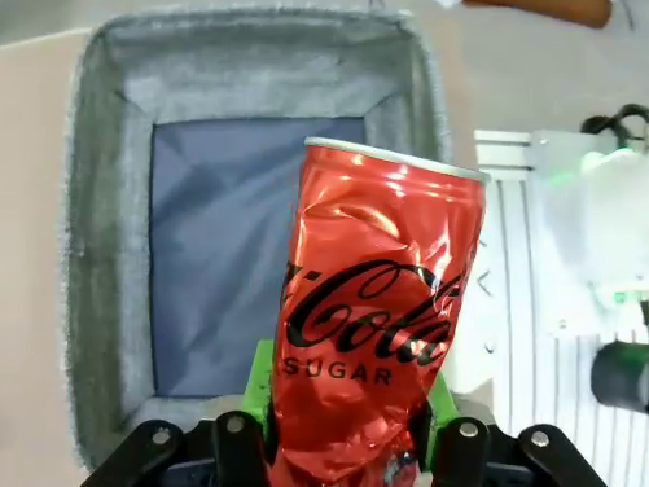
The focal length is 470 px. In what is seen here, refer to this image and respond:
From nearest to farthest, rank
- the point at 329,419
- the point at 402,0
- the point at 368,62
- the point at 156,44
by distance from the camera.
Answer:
the point at 329,419
the point at 156,44
the point at 368,62
the point at 402,0

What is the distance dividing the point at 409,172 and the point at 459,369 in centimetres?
17.8

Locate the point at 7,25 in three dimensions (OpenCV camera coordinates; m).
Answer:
(-1.015, -0.715, 1.153)

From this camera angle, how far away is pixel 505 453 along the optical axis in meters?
0.099

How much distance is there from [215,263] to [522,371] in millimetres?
350

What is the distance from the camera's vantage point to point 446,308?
110mm

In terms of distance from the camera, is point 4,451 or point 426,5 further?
point 426,5

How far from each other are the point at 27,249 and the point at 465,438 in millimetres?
362

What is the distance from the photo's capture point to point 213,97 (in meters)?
0.338

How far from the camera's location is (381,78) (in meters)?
0.339

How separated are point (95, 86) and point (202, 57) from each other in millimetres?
82

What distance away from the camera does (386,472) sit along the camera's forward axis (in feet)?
0.400

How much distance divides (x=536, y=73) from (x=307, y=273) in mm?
1441

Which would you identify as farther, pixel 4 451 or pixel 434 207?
pixel 4 451

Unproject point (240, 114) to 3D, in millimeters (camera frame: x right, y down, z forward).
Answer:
(-64, -99, 346)

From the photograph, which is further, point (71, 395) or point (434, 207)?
point (71, 395)

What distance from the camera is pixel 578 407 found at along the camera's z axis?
0.472 m

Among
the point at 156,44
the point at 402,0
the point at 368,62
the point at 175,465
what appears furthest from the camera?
the point at 402,0

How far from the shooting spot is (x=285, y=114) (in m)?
0.351

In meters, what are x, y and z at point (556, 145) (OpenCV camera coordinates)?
(0.277, -0.118, 0.507)

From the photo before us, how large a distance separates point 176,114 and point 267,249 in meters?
0.126

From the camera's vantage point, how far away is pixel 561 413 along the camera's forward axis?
0.469 metres

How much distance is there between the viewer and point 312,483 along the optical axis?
12.1cm
